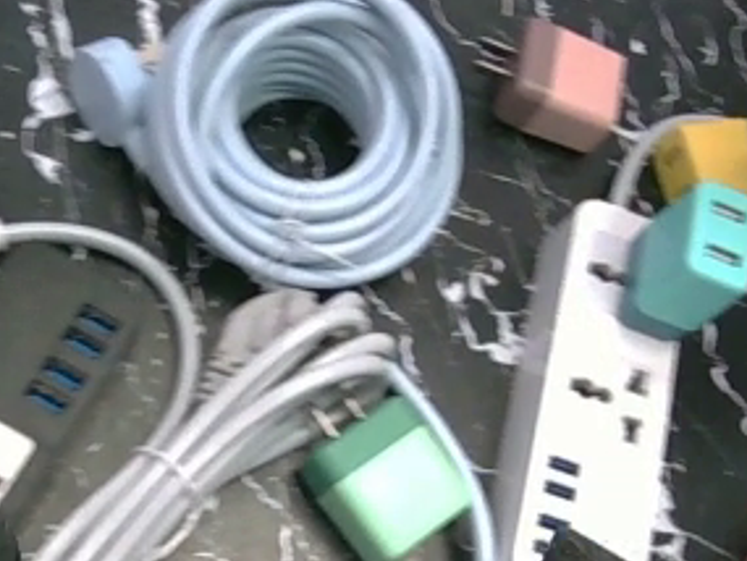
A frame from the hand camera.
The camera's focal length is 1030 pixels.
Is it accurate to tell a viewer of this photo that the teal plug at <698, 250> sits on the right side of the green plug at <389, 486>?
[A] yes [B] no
A
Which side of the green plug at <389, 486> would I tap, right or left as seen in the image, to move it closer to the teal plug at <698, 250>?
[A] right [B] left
B
